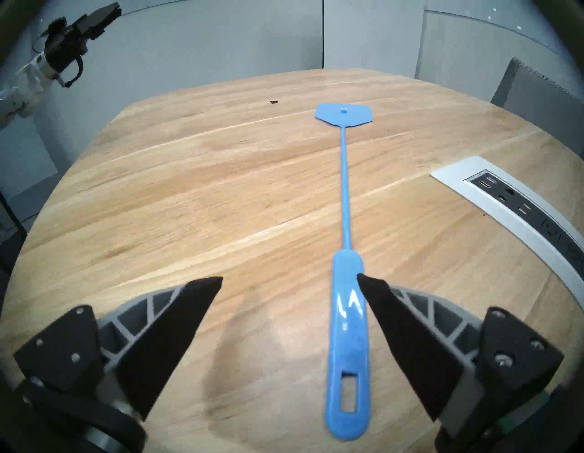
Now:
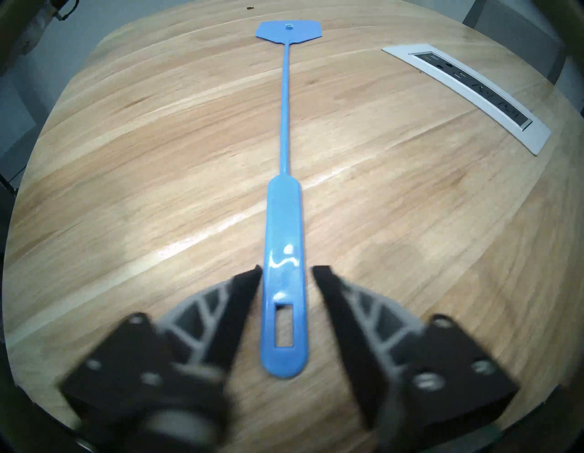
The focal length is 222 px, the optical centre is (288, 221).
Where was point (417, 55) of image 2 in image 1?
[473, 180]
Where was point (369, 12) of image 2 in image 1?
[401, 107]
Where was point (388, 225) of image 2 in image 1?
out of view
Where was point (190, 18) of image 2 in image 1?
[207, 109]
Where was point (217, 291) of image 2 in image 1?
on the gripper
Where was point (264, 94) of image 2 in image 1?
[278, 275]
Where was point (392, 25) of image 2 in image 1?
[430, 126]
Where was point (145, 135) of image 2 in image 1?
hidden
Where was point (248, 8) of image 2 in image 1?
[272, 102]
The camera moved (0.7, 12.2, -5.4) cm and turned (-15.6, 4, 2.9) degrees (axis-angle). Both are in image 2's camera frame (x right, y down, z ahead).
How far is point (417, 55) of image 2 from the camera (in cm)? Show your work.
In image 1: (473, 180)
Lens distortion: too large to triangulate
Estimated depth ≈ 27.7 cm
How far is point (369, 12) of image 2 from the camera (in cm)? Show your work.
In image 1: (401, 107)
Lens distortion: too large to triangulate
Estimated depth ≈ 42.2 cm
